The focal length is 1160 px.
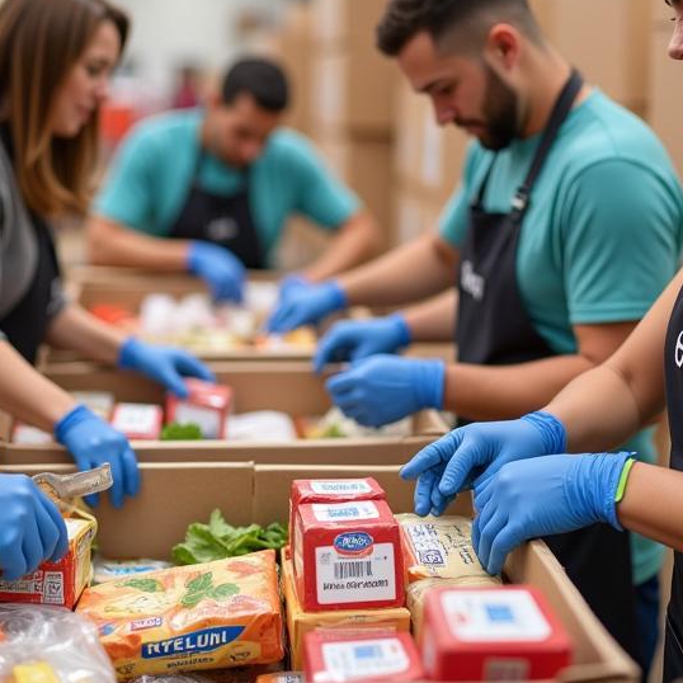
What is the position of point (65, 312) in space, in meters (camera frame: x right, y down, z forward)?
(-0.63, -0.07, 2.62)

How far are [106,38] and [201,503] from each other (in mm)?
1175

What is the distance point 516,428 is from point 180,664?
0.58 meters

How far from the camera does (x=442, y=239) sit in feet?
9.70

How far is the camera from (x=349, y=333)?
2542mm

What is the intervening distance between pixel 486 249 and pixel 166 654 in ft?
3.93

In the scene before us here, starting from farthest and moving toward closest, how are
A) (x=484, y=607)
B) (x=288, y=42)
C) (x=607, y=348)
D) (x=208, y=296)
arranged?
(x=288, y=42), (x=208, y=296), (x=607, y=348), (x=484, y=607)

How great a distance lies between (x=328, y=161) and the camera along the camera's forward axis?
7.02m

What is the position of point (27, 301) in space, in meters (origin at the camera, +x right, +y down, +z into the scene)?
(-0.66, -0.08, 2.41)

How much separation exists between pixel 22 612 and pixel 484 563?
582 mm

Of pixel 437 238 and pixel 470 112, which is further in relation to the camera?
pixel 437 238

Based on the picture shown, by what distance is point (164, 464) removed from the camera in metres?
1.77

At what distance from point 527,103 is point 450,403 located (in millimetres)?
619

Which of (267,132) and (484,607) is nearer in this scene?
(484,607)

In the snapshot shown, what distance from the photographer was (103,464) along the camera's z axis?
1.72 metres

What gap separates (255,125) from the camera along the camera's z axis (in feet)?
12.9

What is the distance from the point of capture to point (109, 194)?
4.07 meters

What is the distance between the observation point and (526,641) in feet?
3.77

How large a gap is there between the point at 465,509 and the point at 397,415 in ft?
1.36

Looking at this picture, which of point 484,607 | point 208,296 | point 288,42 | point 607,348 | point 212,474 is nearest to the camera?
point 484,607

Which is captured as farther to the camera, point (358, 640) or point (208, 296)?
point (208, 296)

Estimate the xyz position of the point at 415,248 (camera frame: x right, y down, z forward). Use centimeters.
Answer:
(20, -25, 309)

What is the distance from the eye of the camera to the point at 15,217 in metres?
2.28
